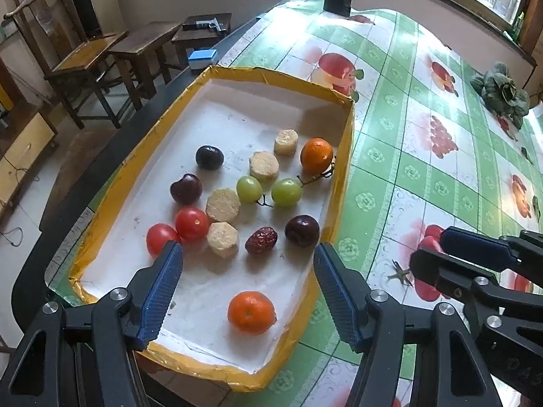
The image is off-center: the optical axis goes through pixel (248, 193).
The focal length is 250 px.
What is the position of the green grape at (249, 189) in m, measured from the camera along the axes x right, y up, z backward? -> (0.002, -0.003, -0.229)
